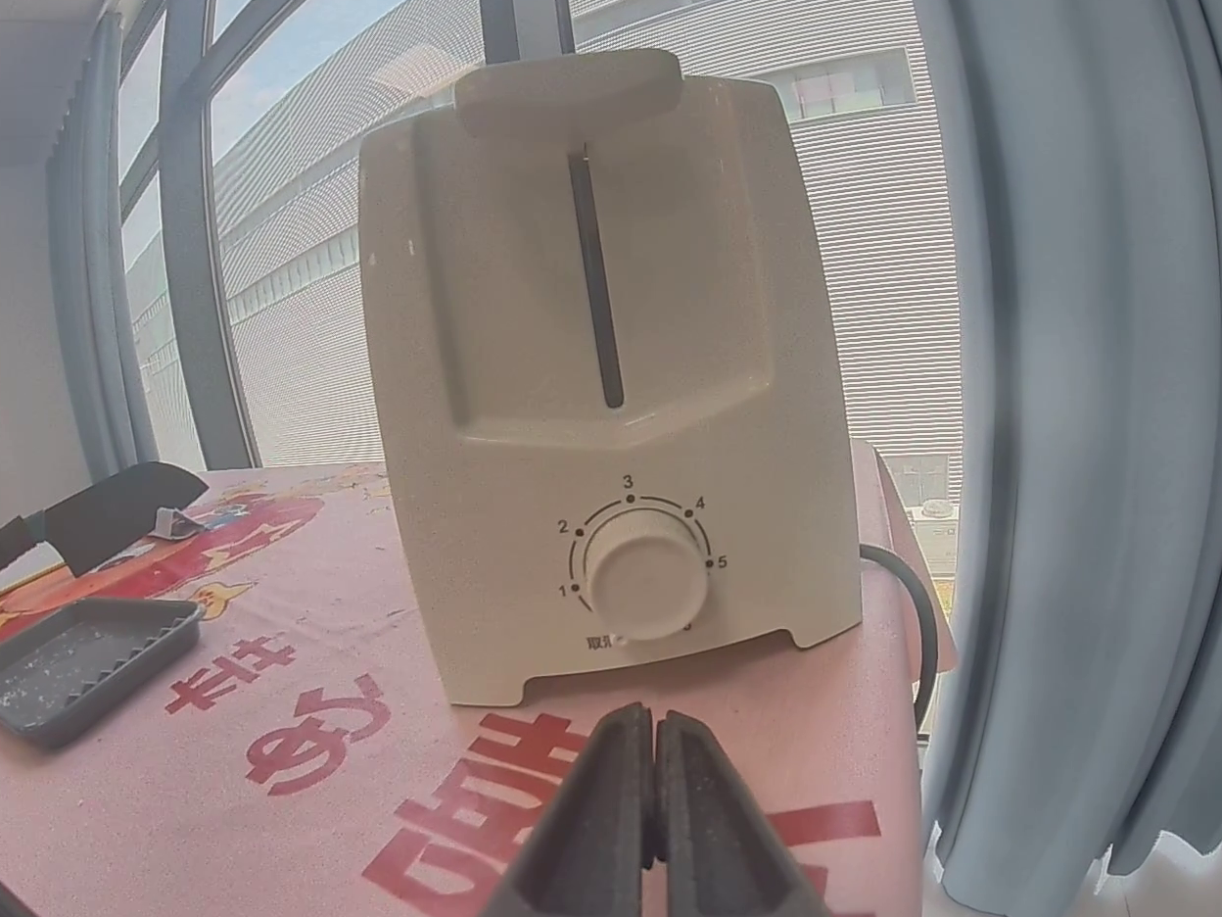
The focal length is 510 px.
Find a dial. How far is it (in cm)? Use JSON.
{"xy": [642, 567], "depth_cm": 11.6}
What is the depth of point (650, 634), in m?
0.12
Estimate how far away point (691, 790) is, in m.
0.07
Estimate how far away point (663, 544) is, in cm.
11.6
